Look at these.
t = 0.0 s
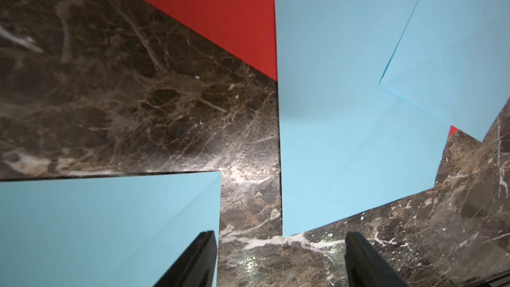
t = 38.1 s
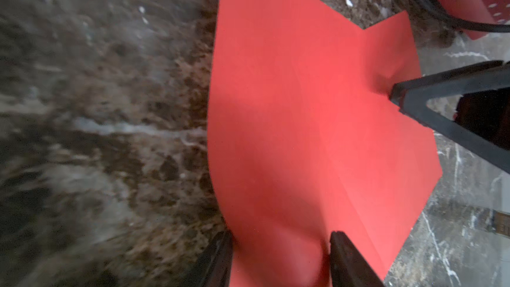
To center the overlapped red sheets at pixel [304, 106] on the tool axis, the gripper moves 0.6 in right and 1.9 in up.
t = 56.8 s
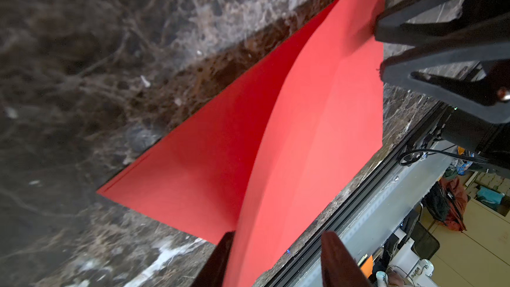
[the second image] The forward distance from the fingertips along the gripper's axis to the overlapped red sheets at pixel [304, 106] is 1.8 in.
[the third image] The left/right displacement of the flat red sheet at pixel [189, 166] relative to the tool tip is 1.9 in left.
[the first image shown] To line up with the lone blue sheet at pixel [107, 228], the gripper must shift left.
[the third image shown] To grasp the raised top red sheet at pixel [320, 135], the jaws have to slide right.
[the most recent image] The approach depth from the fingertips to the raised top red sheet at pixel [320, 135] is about 3.3 in.
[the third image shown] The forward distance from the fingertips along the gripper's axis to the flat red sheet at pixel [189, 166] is 0.8 in.
